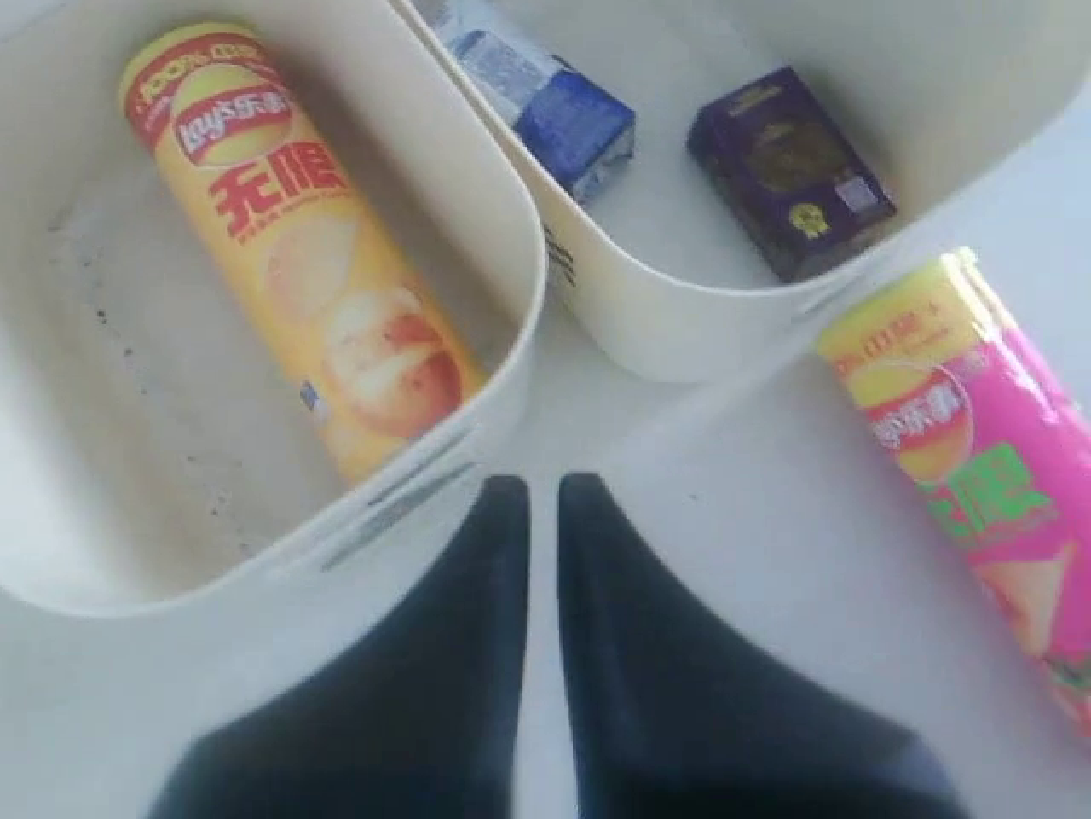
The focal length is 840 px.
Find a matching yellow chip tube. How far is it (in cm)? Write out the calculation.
Pixel: (309, 256)
Opposite edges: (227, 279), (361, 198)
Span in pixels = √((361 - 227)² + (279 - 198)²) = 157 px
Real span ≈ 6.2 cm
Distance = focal length · real span / span in pixels = 840 · 6.2 / 157 = 33.2 cm
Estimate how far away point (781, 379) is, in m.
0.378
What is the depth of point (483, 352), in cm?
37.0
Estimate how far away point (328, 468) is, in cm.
37.0
